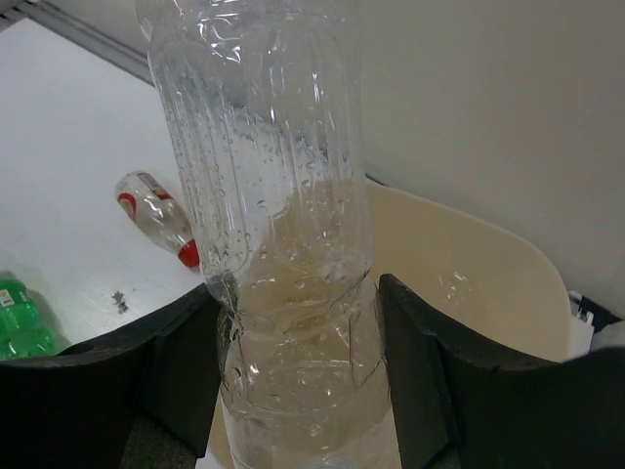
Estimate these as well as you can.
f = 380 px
> How much distance separates the camera from the green bottle? I need it in cm. Roughly is fine. Write numbers in words.
forty-one centimetres
> Estimate how far the green bottle sits to the left or right of the gripper tips. I need it in cm. Roughly is fine. Write numbers in words.
thirty-two centimetres to the left
